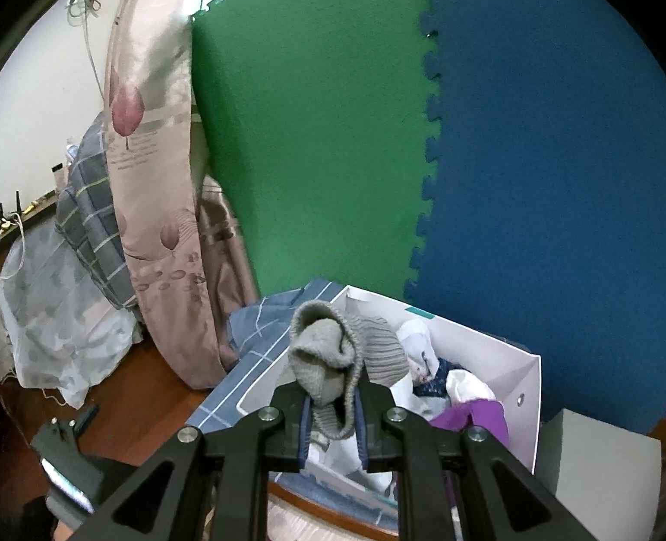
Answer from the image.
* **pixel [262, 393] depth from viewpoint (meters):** 0.24
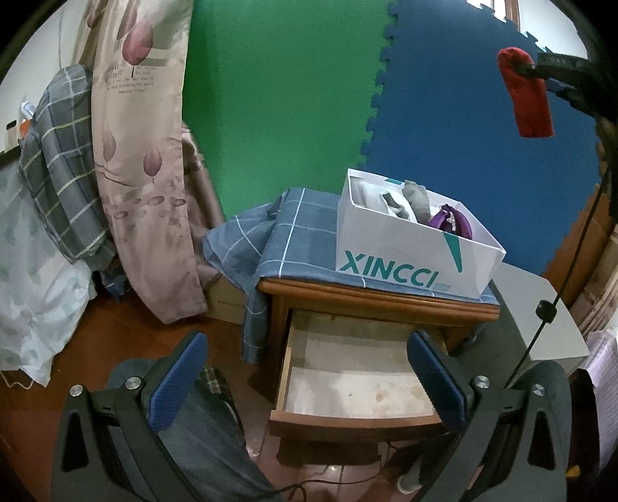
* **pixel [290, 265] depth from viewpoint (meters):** 0.35
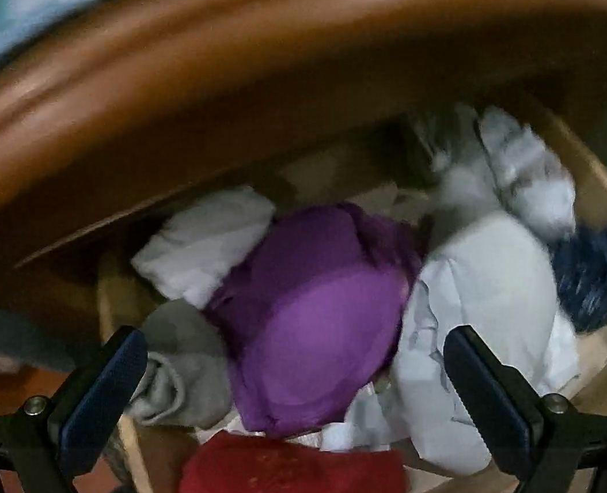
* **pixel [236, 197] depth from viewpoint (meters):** 0.24
